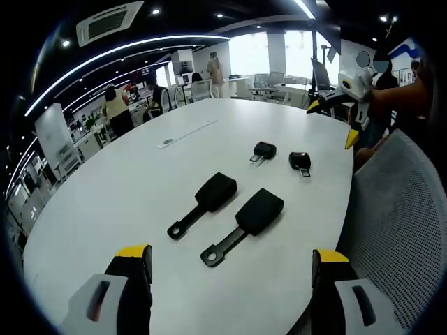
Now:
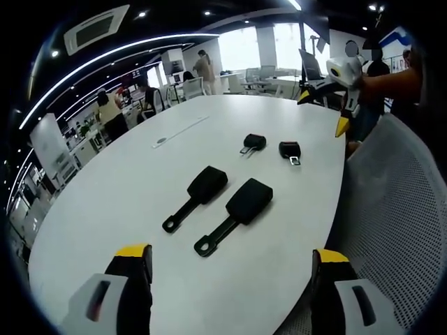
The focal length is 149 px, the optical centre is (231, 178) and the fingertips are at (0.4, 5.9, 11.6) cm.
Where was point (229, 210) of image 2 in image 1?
[238, 220]
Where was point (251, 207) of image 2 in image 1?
[261, 218]
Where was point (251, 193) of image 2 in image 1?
[262, 204]
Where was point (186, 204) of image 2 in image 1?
[193, 210]
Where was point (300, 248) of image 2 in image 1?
[308, 261]
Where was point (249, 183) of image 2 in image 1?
[260, 193]
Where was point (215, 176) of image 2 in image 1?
[225, 183]
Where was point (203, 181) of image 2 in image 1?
[212, 188]
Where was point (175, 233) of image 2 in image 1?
[181, 240]
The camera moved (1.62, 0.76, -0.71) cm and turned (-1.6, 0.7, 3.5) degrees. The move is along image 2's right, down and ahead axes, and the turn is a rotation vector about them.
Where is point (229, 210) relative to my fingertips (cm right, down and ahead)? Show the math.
In image 1: (238, 220)
Lens distortion: small
With the camera's turn undone = (238, 220) rotated by (1.6, -0.7, -3.5) degrees = (239, 215)
Parallax in x = 239 - 229 = 10 px
Pixels from centre = 239 - 231 = 8 px
Depth = (focal length · move right - pixels from centre · move ahead) / parallax = (149 · 1.62 - 8 · (-0.71)) / 10 = (241.38 - (-5.68)) / 10 = 247.06 / 10 = 24.7 cm
Right of the camera = (x - centre x) · depth / focal length = (229 - 231) · 24.7 / 149 = -0.3 cm
Down from the camera = (y - centre y) · depth / focal length = (210 - 178) · 24.7 / 149 = 5.3 cm
Offset = (right, down, depth) - fingertips = (-0.3, 5.3, 24.7) - (0.4, 5.9, 11.6) = (-0.7, -0.6, 13.1) cm
Would closing now pinch that exact spot? no
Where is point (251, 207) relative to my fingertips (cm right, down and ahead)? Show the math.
In image 1: (261, 218)
Lens distortion: too large to triangulate
Depth ≈ 22.7 cm
Right of the camera = (x - centre x) · depth / focal length = (251 - 231) · 22.7 / 149 = 3.0 cm
Down from the camera = (y - centre y) · depth / focal length = (207 - 178) · 22.7 / 149 = 4.4 cm
Offset = (right, down, depth) - fingertips = (3.0, 4.4, 22.7) - (0.4, 5.9, 11.6) = (2.6, -1.5, 11.1) cm
Would closing now pinch that exact spot? no
